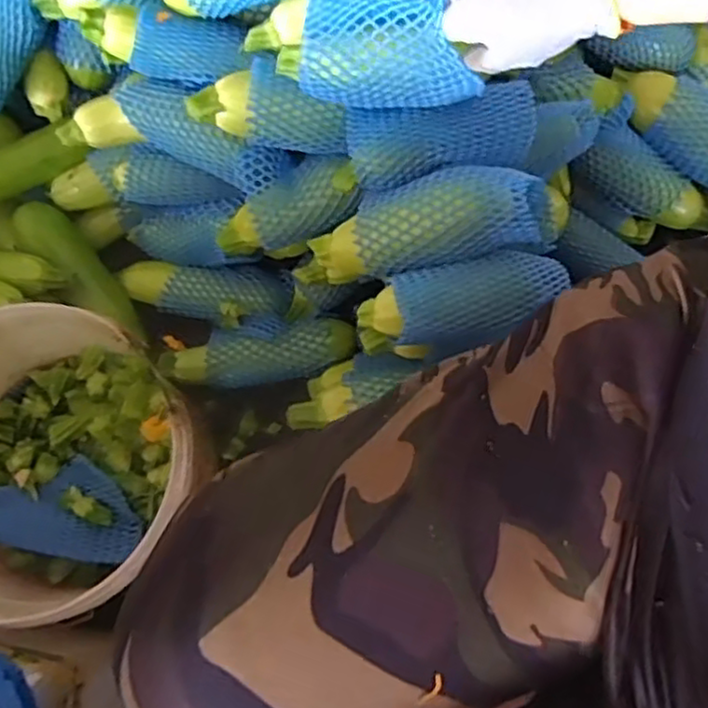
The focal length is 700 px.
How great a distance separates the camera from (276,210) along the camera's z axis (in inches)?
26.94

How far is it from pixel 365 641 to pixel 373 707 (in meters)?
0.035

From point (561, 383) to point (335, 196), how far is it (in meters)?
0.340

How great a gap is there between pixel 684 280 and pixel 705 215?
0.423 m

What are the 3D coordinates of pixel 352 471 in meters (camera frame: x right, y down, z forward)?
(0.000, 0.061, 0.373)

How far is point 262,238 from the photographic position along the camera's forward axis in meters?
0.705

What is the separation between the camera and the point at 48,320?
2.119 ft

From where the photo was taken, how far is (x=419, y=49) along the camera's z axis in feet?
1.733

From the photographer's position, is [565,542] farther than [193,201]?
No

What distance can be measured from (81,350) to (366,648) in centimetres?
50.0

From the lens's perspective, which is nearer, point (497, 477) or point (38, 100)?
point (497, 477)

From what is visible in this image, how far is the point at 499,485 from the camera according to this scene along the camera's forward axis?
363 mm

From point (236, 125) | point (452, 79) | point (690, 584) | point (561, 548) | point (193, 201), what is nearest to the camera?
point (690, 584)

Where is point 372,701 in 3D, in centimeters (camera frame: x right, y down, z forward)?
(1.0, 16.7, 35.1)

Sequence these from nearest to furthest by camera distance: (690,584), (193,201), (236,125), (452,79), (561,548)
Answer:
(690,584)
(561,548)
(452,79)
(236,125)
(193,201)

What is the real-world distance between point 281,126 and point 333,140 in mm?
49

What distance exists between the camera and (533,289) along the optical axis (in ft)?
2.028

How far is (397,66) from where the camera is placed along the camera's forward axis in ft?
1.822

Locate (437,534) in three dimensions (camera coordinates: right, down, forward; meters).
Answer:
(0.042, 0.088, 0.351)

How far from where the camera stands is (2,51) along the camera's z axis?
740mm

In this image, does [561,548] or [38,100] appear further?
[38,100]

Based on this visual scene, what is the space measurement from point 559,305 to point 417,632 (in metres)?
0.217

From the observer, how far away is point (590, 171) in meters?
0.767
